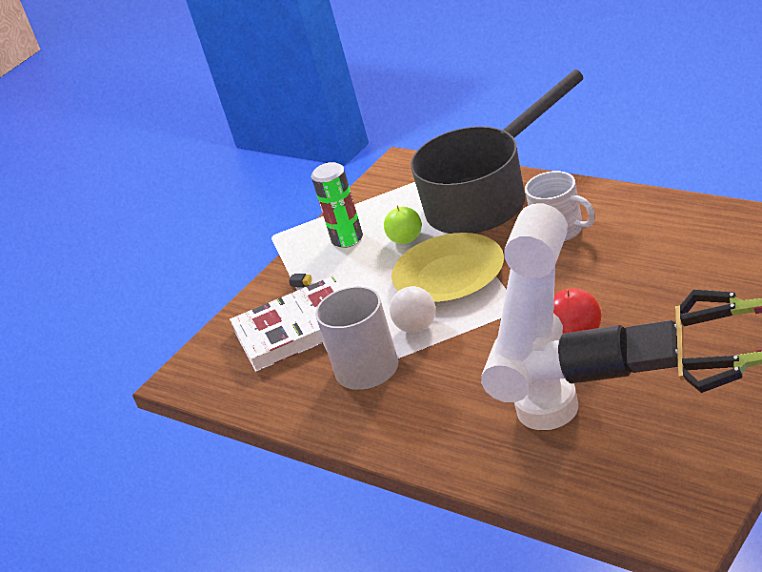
the plug at (300, 279) depth from viewpoint:
2.1 m
the mug at (358, 343) camera range:
1.8 m
the pot at (474, 162) depth estimate:
2.2 m
camera depth of the can at (337, 205):
2.1 m
lens-to-spot at pixel (502, 183) distance:
2.1 m
depth order the spot at pixel (116, 264) vs the spot at pixel (257, 312) - farther:
the spot at pixel (116, 264)
the spot at pixel (206, 196) depth estimate:
3.7 m
